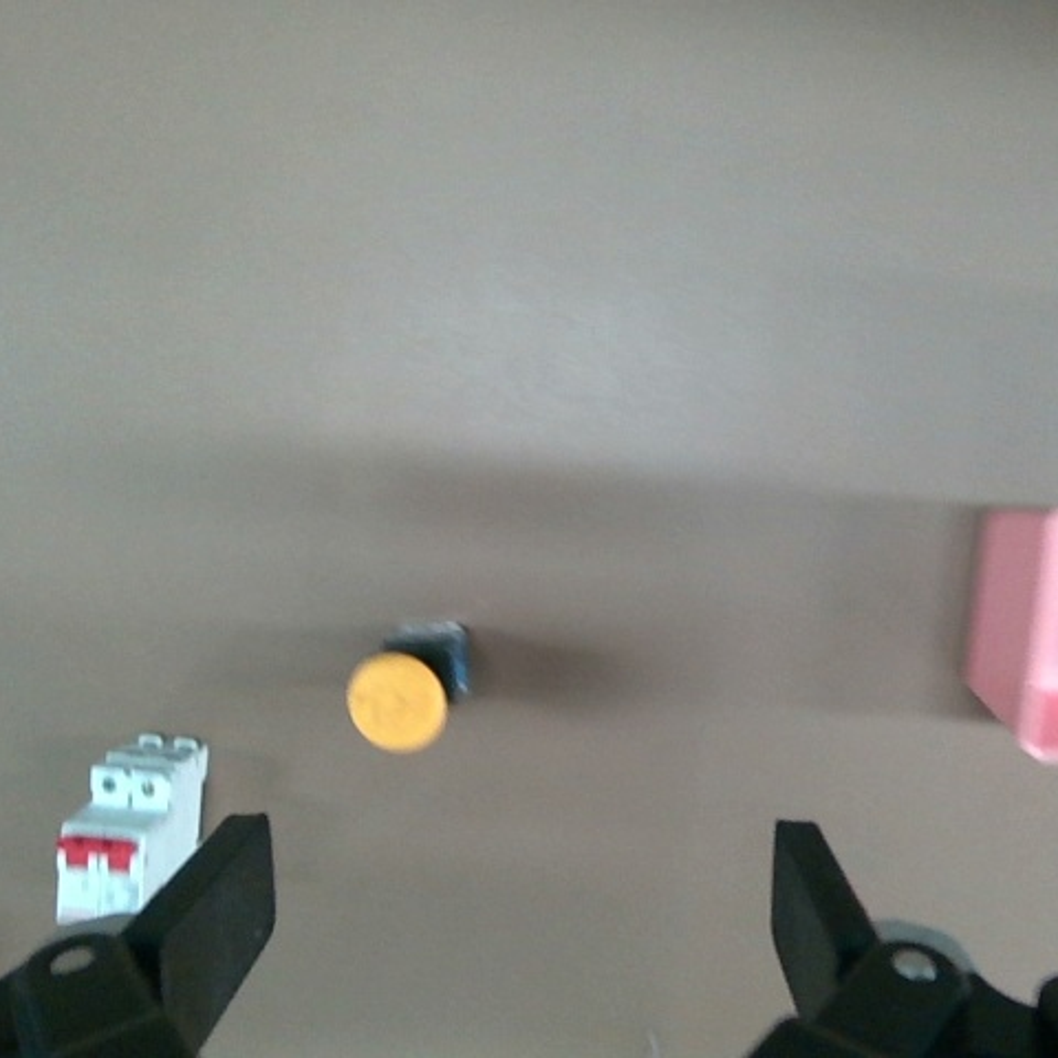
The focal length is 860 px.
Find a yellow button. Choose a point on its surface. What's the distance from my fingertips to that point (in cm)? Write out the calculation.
Where the fingertips would meet: pixel (531, 842), depth ≈ 16.4 cm
Yellow button: pixel (393, 693), depth ≈ 34.1 cm
Forward = object depth - fingertip depth = 34.1 - 16.4 = 17.7 cm
Right of the fingertips ≈ -6.7 cm
Down from the fingertips ≈ 0.4 cm
Straight-line distance = √(forward² + right² + down²) = √(17.7² + (-6.7)² + 0.4²) = 18.9 cm
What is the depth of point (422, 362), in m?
0.401
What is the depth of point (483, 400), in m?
0.404
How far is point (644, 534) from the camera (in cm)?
41.6
